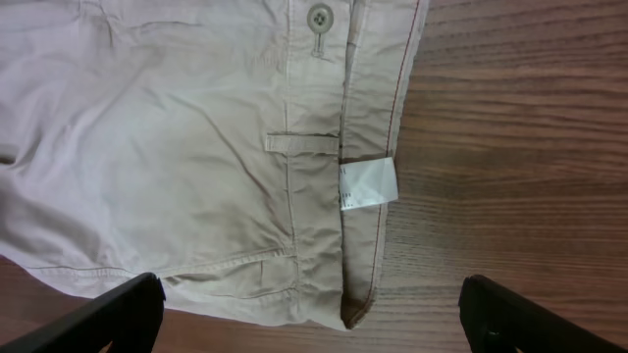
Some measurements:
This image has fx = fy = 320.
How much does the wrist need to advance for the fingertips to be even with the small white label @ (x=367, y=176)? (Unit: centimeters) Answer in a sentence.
To be level with the small white label @ (x=367, y=176), the gripper must still advance 14.9 cm.
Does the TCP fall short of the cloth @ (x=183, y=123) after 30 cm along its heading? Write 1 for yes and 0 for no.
0
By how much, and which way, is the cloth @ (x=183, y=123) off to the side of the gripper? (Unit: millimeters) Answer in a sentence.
With respect to the gripper tips, the lateral displacement of the cloth @ (x=183, y=123) is 108 mm left.
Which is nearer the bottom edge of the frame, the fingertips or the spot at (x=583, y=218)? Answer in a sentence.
The fingertips are closer to the bottom edge than the spot at (x=583, y=218).
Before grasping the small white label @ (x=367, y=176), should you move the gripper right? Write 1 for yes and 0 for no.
1
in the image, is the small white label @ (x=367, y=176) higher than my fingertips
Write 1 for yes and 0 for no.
1.
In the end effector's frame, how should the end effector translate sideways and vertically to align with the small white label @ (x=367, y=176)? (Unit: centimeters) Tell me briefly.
It's 4.2 cm right and 3.1 cm down.
